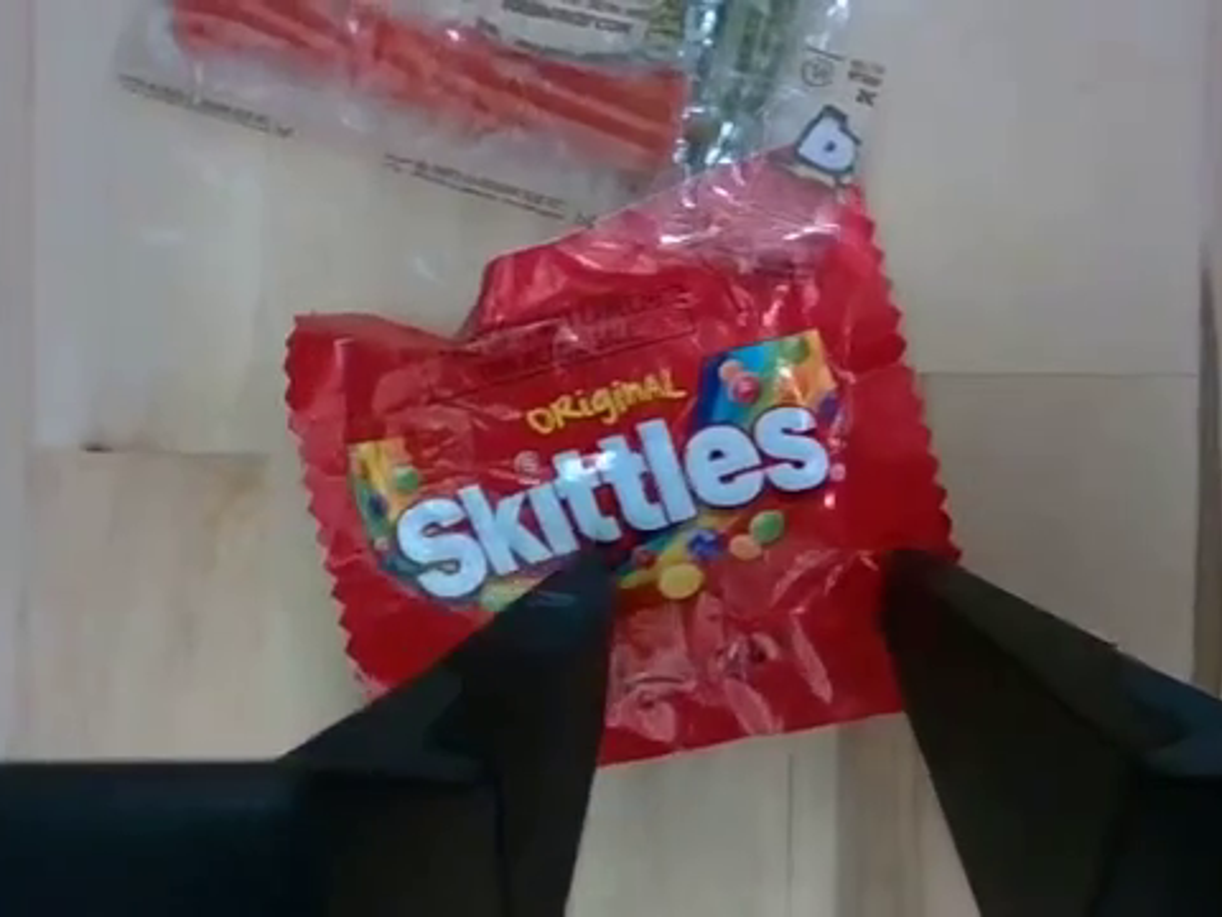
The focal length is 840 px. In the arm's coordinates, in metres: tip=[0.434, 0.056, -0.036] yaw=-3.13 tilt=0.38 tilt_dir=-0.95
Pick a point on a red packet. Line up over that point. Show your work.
Red packet: at (665, 411)
Where the gripper would land: (775, 596)
Error right in the picture ≈ -0.011 m
Error up in the picture ≈ 0.024 m
Picture right, in the arm's axes = (cos(yaw), sin(yaw)) = (cos(-3.13), sin(-3.13)) = (-1.000, -0.012)
Picture up, in the arm's axes = (-sin(yaw), cos(yaw)) = (0.012, -1.000)
Move = error right × picture right + error up × picture up = -0.011 × (-1.000, -0.012) + 0.024 × (0.012, -1.000) = (0.011, -0.024) m
New position = tip + move = (0.434, 0.056) + (0.011, -0.024) = (0.445, 0.032) m
Length of the move = √(0.011² + (-0.024)²) = 0.026 m
Lined up before moving (within 0.02 m)? 0.026 ≥ 0.02, so no
